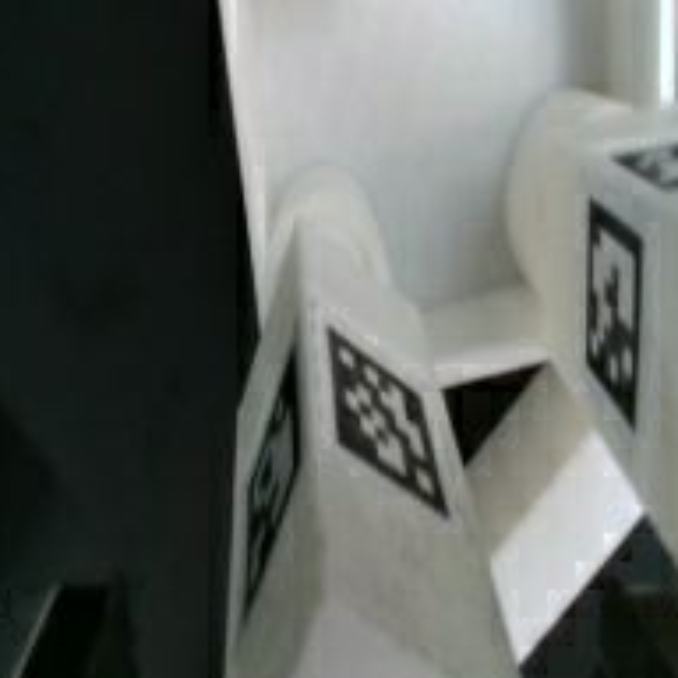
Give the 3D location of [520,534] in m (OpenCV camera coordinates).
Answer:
(0.049, 0.030, 0.153)

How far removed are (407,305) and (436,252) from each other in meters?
0.048

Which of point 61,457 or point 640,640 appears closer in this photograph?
point 640,640

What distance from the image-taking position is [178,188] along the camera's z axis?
0.522 ft

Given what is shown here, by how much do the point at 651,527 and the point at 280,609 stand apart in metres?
0.159

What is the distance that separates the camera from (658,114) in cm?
12.7

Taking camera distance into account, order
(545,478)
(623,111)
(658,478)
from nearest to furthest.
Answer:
(658,478) → (623,111) → (545,478)

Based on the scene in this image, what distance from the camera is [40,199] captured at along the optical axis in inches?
6.21

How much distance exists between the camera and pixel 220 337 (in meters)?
0.168

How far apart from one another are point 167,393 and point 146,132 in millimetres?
44

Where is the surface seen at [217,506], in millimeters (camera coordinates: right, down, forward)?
(-39, 30, 177)

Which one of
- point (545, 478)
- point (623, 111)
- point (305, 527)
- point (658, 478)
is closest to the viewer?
point (305, 527)

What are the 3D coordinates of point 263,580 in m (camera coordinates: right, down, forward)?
(-0.011, 0.020, 0.082)

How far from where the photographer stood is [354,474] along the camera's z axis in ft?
0.256

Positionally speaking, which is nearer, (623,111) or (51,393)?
(623,111)

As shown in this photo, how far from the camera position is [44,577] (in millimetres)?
179

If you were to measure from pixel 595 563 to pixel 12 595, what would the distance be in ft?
0.584

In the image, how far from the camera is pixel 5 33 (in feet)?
0.490

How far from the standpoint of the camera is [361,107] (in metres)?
0.157

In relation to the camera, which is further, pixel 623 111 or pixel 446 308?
pixel 446 308

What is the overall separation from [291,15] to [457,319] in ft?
0.218

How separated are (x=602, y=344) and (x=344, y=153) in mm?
76

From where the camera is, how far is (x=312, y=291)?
10.0cm
